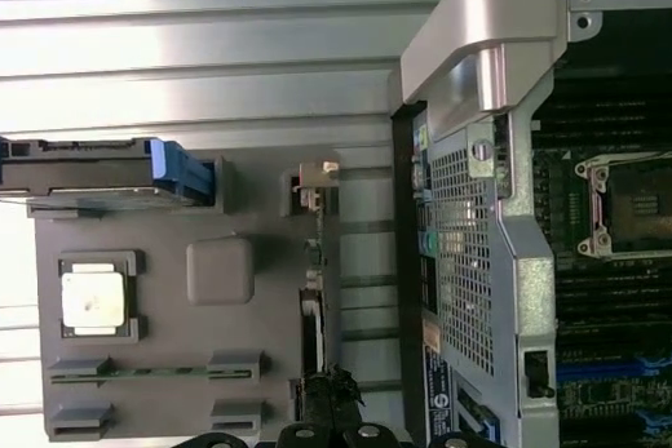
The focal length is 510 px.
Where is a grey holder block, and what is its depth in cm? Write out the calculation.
Position in the image: (233, 415)
Edges: (211, 415), (261, 418)
Span in the image = √((261 - 211)² + (418 - 415)²) = 50 px
Real span ≈ 3.5 cm
Distance = focal length × real span / span in the image = 510 × 3.5 / 50 = 35.7 cm
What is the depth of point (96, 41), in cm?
36.7
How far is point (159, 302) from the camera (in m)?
0.37
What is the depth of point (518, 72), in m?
0.21
